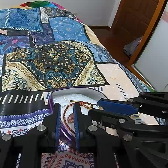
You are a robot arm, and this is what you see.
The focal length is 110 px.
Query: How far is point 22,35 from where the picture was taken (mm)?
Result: About 400 mm
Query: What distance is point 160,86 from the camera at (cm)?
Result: About 102.7 cm
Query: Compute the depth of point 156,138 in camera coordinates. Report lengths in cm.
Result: About 9.0 cm
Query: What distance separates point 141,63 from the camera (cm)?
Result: About 118.2 cm
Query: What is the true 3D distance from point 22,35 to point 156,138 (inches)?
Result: About 20.7 in
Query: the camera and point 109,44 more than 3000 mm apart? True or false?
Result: False
